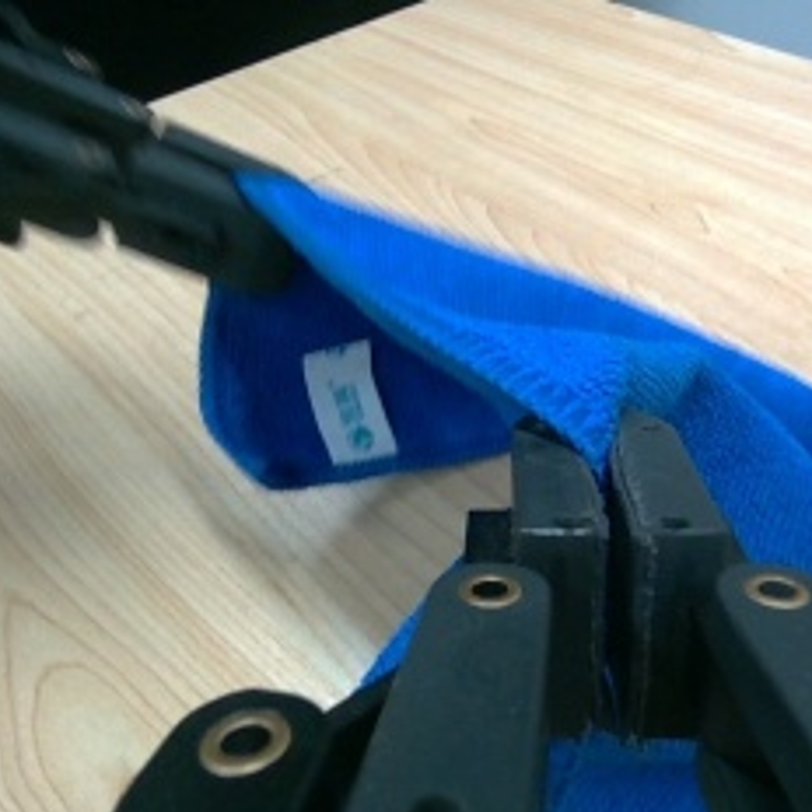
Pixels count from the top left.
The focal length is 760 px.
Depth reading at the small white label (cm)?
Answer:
21.2
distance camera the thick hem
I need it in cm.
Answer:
9.8
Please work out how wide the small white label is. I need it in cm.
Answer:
2.0
